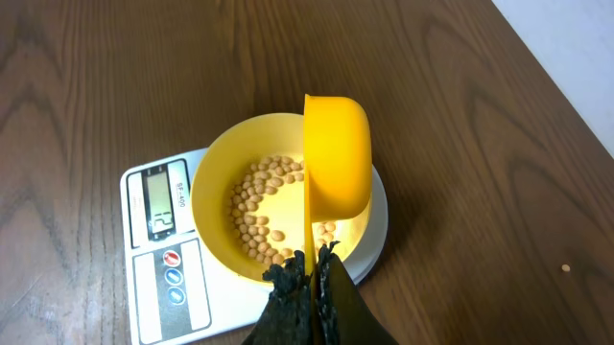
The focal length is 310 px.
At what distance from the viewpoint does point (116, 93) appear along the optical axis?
0.324m

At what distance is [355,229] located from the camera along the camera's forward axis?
205mm

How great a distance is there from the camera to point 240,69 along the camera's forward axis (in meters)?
0.345

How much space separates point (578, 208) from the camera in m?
0.303

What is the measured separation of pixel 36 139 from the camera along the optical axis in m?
0.299

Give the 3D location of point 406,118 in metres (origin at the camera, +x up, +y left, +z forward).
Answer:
(0.056, -0.109, 0.333)

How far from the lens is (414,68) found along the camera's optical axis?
0.360 metres

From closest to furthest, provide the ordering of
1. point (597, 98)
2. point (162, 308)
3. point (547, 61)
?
point (162, 308) → point (597, 98) → point (547, 61)

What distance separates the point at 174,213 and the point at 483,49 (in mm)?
394

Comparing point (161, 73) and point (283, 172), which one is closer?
point (283, 172)

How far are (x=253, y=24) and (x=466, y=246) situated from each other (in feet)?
1.096

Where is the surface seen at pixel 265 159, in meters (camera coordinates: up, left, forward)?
(0.009, 0.032, 0.257)

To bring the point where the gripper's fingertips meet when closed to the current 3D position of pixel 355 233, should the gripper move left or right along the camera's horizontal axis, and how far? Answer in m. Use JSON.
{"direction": "right", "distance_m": 0.033}

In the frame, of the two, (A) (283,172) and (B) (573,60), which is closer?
(A) (283,172)

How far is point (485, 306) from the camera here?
26.4 cm

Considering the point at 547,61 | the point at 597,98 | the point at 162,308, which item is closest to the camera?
the point at 162,308

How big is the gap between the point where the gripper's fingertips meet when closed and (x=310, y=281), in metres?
0.014

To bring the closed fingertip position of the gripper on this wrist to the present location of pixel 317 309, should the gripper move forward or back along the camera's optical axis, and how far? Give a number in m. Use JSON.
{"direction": "back", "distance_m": 0.024}

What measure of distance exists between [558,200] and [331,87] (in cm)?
25.6

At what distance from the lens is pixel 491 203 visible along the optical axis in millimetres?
300

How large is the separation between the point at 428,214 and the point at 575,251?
13.9 cm

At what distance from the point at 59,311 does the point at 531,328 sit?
38.6 cm

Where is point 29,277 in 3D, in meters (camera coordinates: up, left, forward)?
(-0.087, 0.225, 0.253)

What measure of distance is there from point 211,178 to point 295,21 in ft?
0.816

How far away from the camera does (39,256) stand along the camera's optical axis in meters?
0.259

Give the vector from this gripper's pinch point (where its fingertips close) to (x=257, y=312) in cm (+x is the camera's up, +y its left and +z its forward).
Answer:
(-7.1, 3.5, 13.7)

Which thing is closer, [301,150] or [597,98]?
[301,150]
